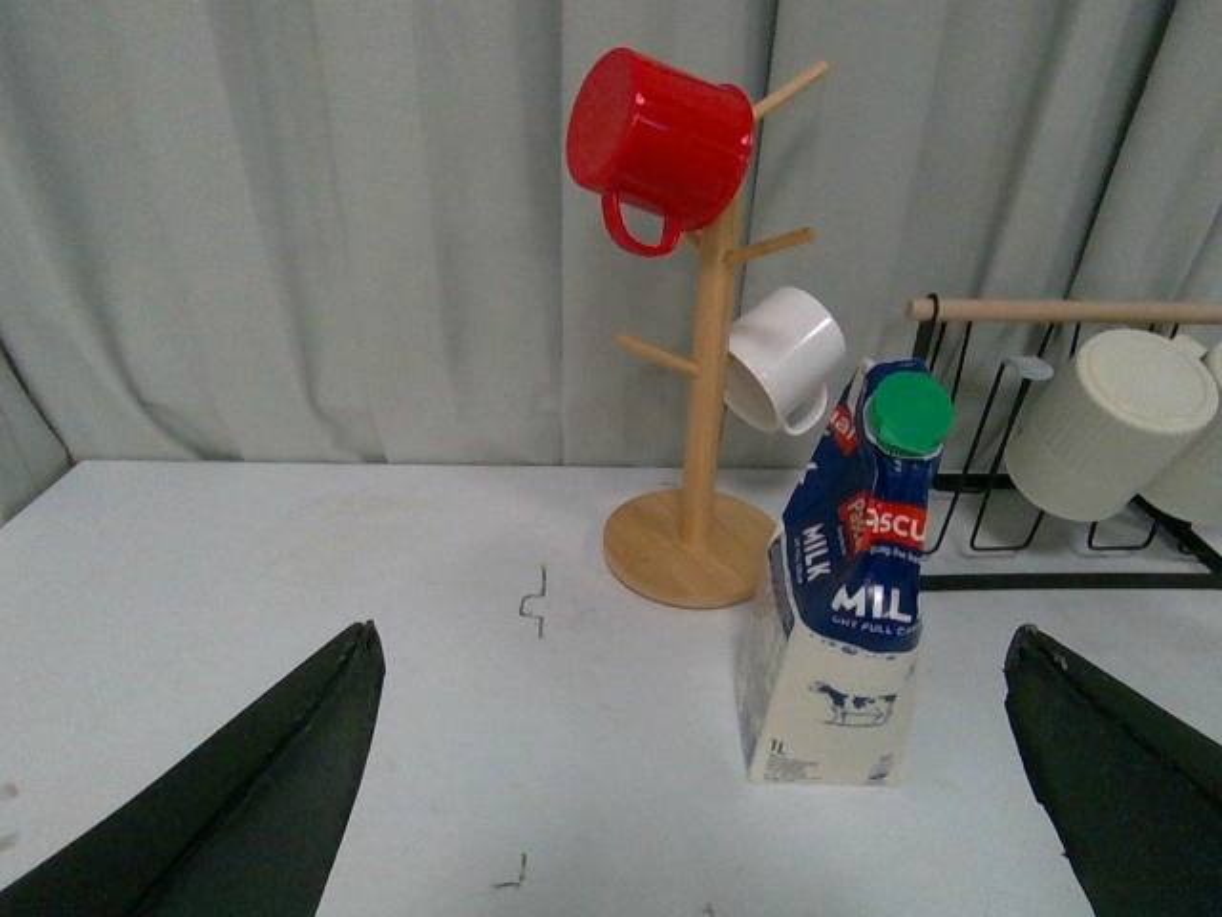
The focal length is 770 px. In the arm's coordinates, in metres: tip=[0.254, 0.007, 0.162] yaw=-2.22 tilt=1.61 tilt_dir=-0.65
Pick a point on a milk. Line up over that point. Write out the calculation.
Milk: at (842, 614)
Going straight down, the gripper lands: below the image
Gap right in the image ~ 0.086 m
Gap up in the image ~ 0.154 m
Image right, in the arm's axes = (cos(yaw), sin(yaw)) = (cos(-2.22), sin(-2.22)) = (-0.605, -0.797)
Image up, in the arm's axes = (-sin(yaw), cos(yaw)) = (0.797, -0.605)
Move = gap right * image right + gap up * image up = 0.086 * (-0.605, -0.797) + 0.154 * (0.797, -0.605) = (0.071, -0.162) m
Target = tip + move = (0.254, 0.007) + (0.071, -0.162) = (0.325, -0.155) m
Distance to move = sqrt(0.071**2 + (-0.162)**2) = 0.177 m
Lined up before moving (within 0.02 m)? 0.177 >= 0.02, so no
